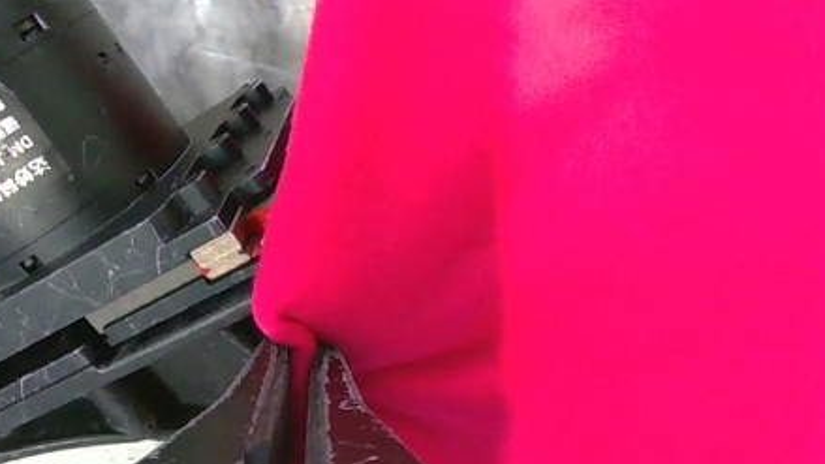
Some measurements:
The red cloth located at (607, 216) lies to the gripper's right.
To be level with the red cloth located at (607, 216), the gripper must still advance 1.7 in.
